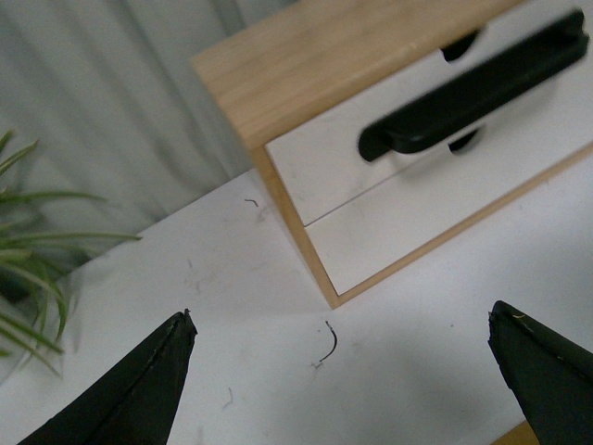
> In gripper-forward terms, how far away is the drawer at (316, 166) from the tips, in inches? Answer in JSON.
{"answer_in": 6.7}
